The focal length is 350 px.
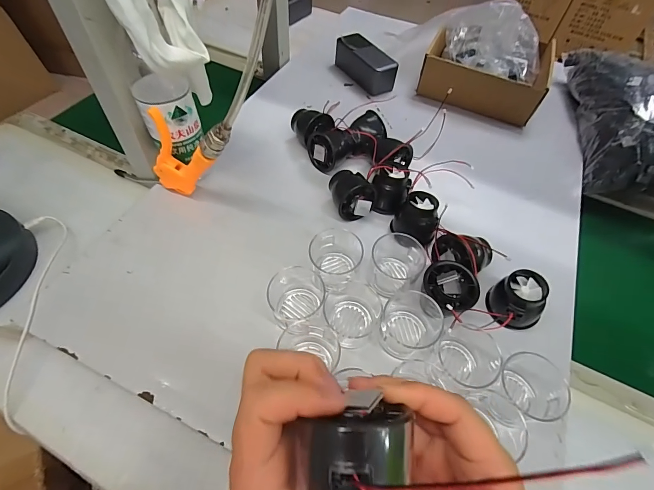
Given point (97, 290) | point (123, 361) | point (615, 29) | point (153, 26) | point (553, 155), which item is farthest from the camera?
point (615, 29)

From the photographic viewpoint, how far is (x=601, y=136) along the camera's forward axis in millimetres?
532

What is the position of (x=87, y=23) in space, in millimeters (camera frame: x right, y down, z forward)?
(-235, -219, 340)

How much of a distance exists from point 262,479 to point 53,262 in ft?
1.327

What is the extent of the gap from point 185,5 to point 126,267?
29.9 centimetres

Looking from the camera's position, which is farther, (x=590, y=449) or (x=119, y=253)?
(x=119, y=253)

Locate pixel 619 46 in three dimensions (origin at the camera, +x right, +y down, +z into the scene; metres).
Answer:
(1.486, -1.012, 1.758)

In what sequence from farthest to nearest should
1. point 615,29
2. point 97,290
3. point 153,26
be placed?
point 615,29
point 97,290
point 153,26

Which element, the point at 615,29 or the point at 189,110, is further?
the point at 615,29

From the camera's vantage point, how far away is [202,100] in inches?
17.46

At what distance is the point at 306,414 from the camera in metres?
0.159

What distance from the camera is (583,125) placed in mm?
588

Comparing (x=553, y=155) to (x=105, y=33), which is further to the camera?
(x=553, y=155)

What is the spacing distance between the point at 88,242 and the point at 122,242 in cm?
3.9

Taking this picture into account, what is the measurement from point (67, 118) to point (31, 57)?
1.782m

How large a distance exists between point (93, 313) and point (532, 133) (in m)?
0.705

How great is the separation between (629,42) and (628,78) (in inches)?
68.99

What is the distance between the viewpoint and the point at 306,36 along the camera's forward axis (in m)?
0.783

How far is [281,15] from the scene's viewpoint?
0.616 m

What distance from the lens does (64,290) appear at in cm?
39.6

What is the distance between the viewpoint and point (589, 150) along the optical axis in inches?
21.62

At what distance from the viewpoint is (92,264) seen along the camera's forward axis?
41.8 centimetres

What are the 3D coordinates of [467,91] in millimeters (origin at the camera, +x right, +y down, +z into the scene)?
(250, -272, 614)
